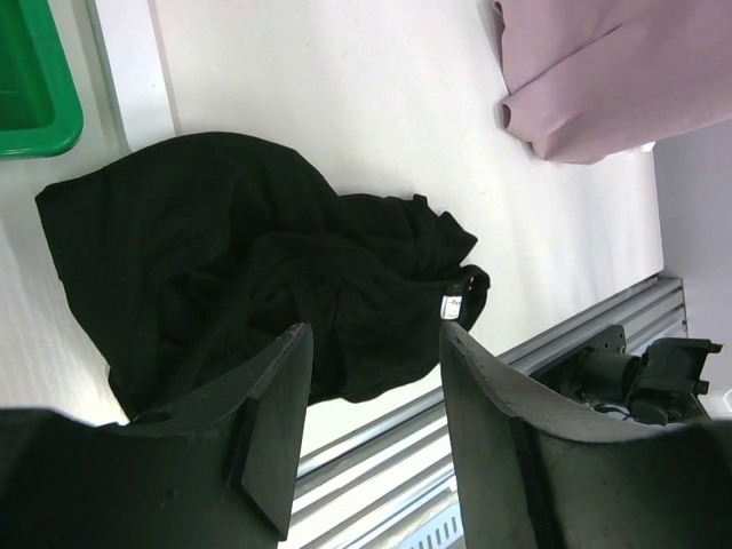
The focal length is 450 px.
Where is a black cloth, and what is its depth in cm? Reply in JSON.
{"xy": [207, 243], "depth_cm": 25.2}
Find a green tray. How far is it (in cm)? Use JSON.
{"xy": [37, 68], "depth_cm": 20.8}
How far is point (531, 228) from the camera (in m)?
0.504
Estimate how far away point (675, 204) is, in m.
0.689
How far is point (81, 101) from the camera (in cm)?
26.3
